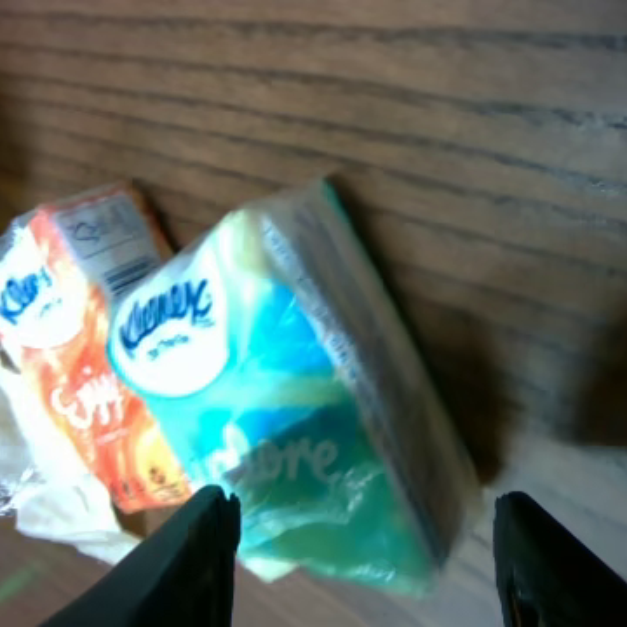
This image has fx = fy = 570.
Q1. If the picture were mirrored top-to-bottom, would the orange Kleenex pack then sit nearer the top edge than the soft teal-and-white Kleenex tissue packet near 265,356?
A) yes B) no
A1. B

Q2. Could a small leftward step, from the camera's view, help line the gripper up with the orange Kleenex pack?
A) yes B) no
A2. A

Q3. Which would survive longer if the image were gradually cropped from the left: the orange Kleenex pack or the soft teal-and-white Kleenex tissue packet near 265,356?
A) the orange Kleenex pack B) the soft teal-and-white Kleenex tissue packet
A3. B

